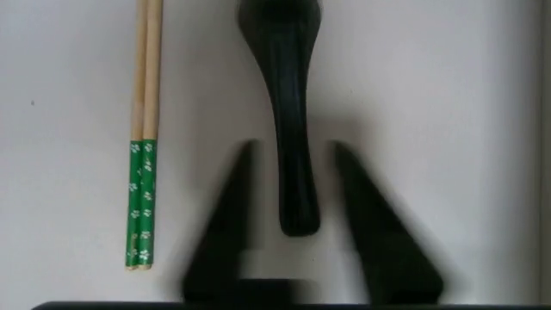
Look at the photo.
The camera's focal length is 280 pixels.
Q1. What distance is the black spoon at (x=291, y=103) from the camera at?
A. 144 mm
B. 75 mm
A1. A

Q2. Where along the depth axis is the spot at pixel (x=34, y=228), counting from the camera?
A. 177 mm
B. 82 mm
C. 38 mm
A2. A

Q3. Estimate the distance from the camera to the spot at pixel (x=461, y=244).
A. 167 mm
B. 345 mm
A3. A

Q4. distance from camera to the spot at pixel (x=416, y=162)?
A. 237 mm
B. 165 mm
A4. B

Q5. Can you tell how far the spot at pixel (x=522, y=124) is from the camera?
A. 161 mm
B. 106 mm
A5. A

Q6. Less than 320 mm between the lens and the spot at pixel (x=370, y=136)?
A. Yes
B. No
A6. A

